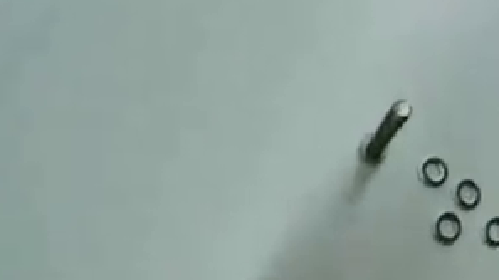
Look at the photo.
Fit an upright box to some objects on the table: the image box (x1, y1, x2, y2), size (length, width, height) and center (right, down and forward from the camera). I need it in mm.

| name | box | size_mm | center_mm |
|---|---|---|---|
| metal bolt | [360, 101, 412, 164] | [11, 8, 62] | [69, -2, 175] |

